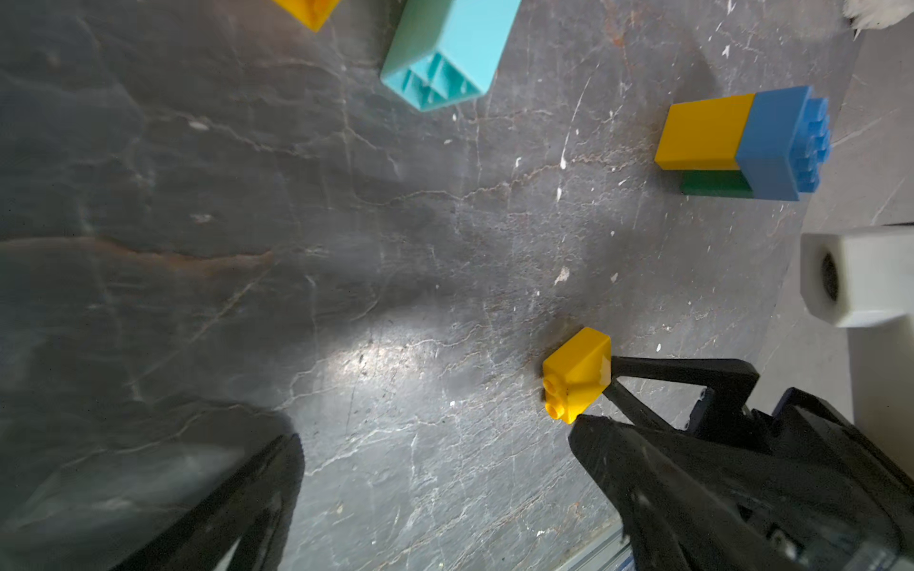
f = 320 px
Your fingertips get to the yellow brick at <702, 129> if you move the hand 133 millimeters to the right, 75 millimeters up and 124 millimeters forward.
